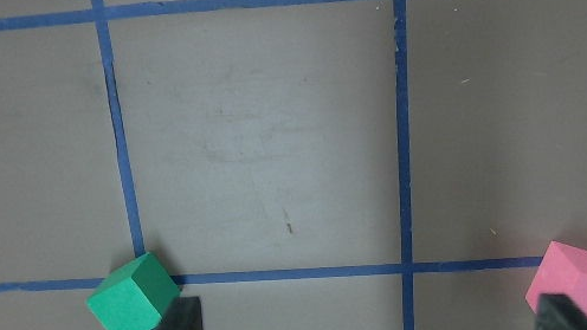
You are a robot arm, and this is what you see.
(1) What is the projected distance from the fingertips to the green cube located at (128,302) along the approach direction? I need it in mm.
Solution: 268mm more.
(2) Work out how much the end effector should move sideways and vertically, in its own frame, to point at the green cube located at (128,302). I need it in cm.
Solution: The alignment correction needed for the green cube located at (128,302) in the tool frame is 18.1cm to the left and 12.8cm down.
